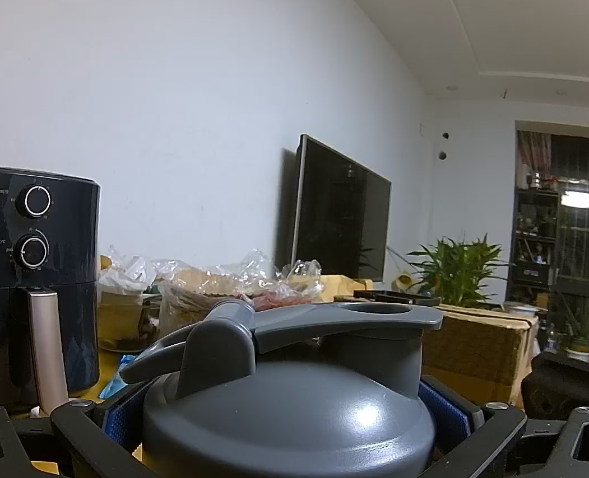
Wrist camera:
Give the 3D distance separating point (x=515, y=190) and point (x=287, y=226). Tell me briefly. 7.7ft
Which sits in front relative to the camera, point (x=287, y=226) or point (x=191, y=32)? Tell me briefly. Point (x=191, y=32), it seems.
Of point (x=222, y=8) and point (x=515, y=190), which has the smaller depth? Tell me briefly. It looks like point (x=222, y=8) is nearer.
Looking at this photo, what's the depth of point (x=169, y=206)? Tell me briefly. The depth is 3.8ft.
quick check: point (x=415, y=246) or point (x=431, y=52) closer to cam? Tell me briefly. point (x=431, y=52)
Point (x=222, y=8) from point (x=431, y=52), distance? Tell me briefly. ~6.0ft
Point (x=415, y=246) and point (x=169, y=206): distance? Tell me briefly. roughly 7.8ft
